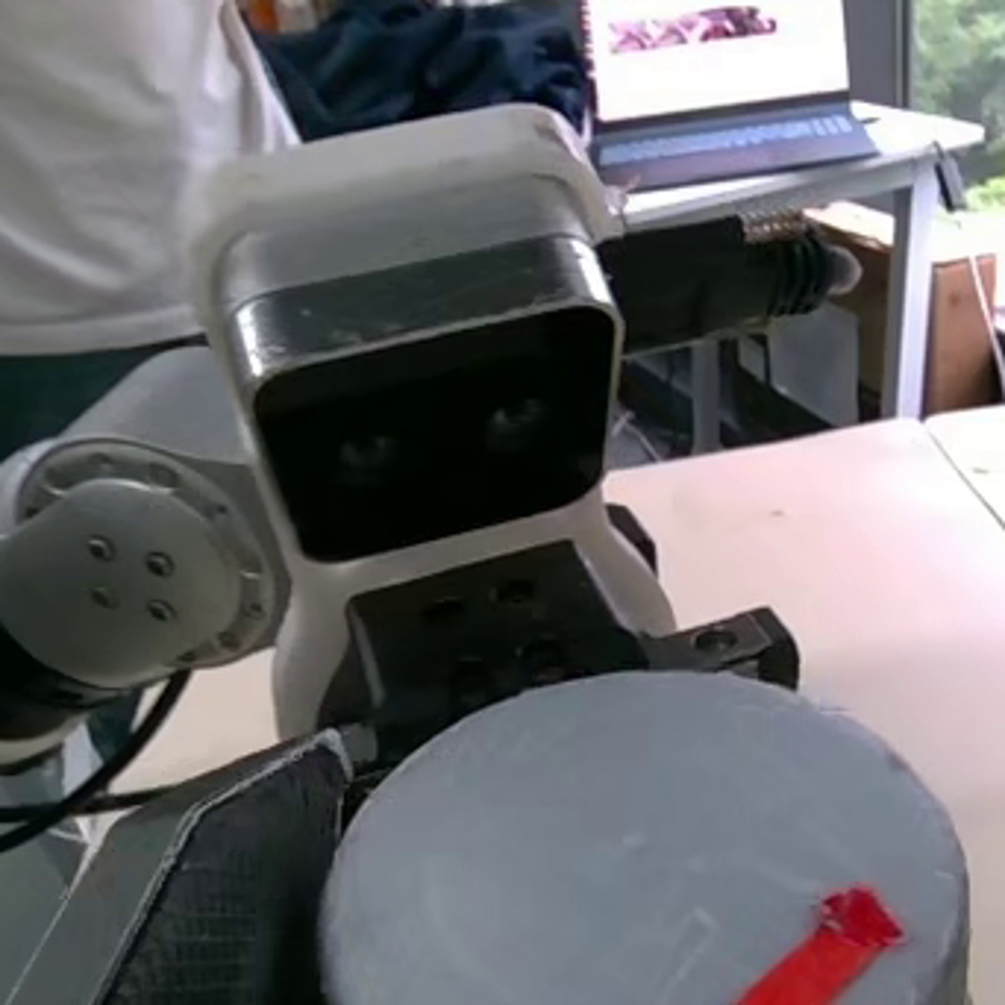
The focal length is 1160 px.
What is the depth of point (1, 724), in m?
0.27
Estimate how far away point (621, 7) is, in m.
1.20
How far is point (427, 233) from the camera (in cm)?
12.0
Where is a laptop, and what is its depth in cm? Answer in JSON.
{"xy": [712, 54], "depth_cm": 122.4}
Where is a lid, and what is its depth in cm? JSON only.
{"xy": [647, 941], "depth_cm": 7.5}
